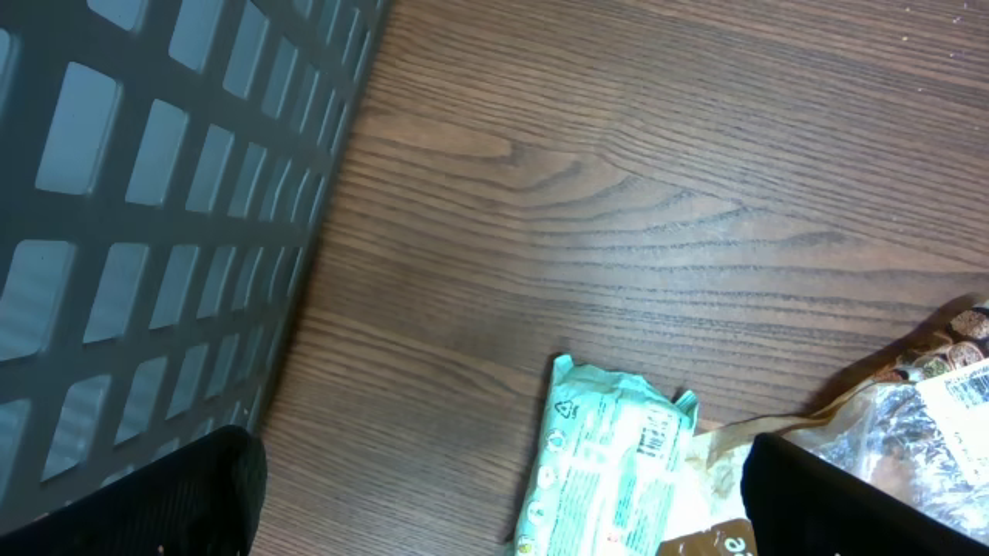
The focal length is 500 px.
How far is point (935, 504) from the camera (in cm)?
23.6
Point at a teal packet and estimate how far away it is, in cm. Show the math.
Position in the image: (615, 433)
Edges: (539, 454), (672, 487)
Size in the image = sqrt((672 - 539)^2 + (487 - 454)^2) = 137 px
Physical size: about 7.0 cm
Depth = focal length * physical size / size in the image = 500 * 7.0 / 137 = 25.5 cm
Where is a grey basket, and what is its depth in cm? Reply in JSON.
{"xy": [180, 101], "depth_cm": 13.0}
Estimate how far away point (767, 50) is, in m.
0.270
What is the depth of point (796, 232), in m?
0.271
